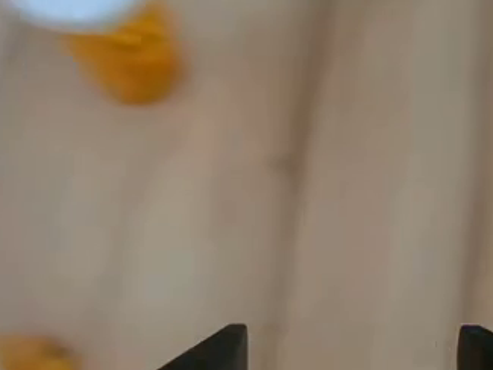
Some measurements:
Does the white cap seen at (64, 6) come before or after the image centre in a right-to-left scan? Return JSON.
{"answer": "after"}
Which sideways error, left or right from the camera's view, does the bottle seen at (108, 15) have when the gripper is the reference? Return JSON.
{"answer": "left"}
